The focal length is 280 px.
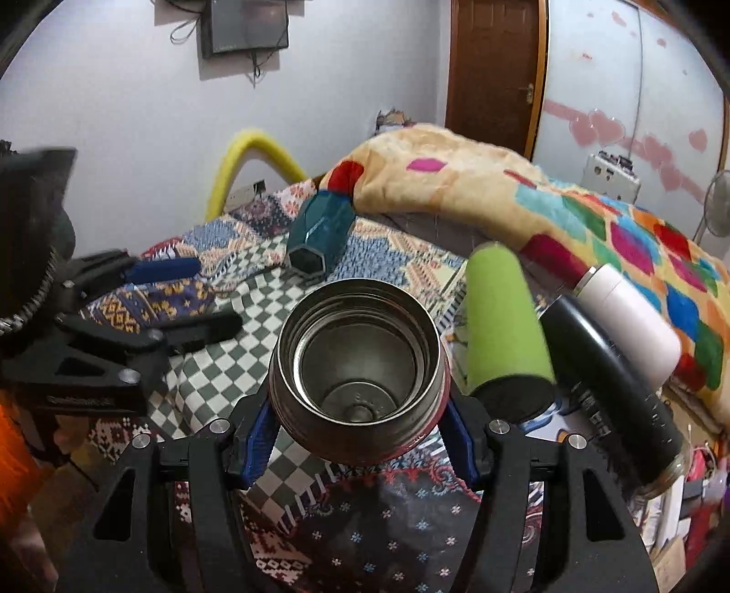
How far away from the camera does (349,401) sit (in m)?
0.100

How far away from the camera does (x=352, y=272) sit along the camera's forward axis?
324mm

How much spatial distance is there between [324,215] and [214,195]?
3.476ft

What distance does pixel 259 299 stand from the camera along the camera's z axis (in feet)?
0.947

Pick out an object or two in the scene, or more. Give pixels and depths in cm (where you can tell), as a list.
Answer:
- black bottle (607, 374)
- red cup (358, 365): 10.6 cm

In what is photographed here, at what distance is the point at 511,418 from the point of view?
172 millimetres

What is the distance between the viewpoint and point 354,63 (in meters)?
1.259

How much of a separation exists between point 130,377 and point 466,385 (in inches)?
8.69

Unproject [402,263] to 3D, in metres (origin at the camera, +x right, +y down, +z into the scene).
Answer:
(0.055, -0.047, 0.337)

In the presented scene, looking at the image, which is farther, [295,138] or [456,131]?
[456,131]

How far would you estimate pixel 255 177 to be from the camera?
4.037 ft

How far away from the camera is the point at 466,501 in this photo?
0.140m

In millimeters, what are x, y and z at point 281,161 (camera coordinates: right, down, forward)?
(-381, -711, 1260)

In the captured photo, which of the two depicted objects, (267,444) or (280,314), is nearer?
(267,444)

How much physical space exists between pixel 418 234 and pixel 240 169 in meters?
0.966

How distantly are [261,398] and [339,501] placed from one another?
0.108 meters

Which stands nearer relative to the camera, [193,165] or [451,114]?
[193,165]

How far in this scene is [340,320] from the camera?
0.360 feet
